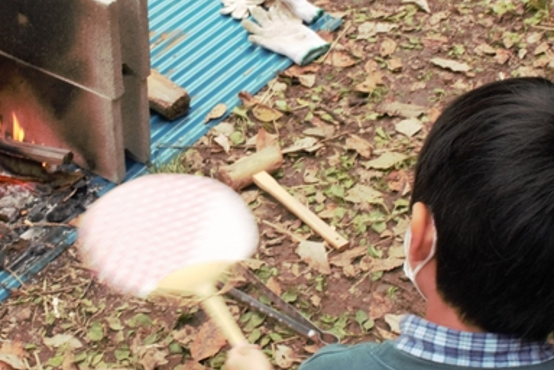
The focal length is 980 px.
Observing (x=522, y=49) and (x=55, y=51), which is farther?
(x=522, y=49)

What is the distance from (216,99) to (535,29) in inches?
83.2

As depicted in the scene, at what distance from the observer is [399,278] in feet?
14.8

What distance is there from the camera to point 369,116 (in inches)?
217

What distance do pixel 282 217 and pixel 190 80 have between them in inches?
54.2

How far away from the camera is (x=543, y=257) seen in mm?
1962

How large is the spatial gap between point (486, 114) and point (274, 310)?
7.73 feet

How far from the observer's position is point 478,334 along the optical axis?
2.01 m

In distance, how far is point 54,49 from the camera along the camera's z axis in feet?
15.9

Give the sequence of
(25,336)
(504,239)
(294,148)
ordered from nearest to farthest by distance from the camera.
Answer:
(504,239)
(25,336)
(294,148)

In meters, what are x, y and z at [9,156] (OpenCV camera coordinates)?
(-1.40, -0.15, 5.04)

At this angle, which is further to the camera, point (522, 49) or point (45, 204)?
point (522, 49)

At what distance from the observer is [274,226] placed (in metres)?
4.76

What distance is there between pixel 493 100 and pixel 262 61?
13.1ft

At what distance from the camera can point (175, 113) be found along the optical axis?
5439 millimetres

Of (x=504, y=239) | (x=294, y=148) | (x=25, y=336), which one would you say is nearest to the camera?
(x=504, y=239)

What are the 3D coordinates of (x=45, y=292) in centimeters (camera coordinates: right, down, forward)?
(-105, 49, 438)

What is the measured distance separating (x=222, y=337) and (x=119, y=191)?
103cm

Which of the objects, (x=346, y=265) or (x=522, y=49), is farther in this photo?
(x=522, y=49)

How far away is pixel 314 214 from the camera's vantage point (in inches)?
189

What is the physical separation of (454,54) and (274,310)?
2.51m

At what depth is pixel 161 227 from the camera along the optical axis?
420 cm

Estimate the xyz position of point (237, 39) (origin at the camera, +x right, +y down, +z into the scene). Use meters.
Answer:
(-0.25, -0.92, 6.15)
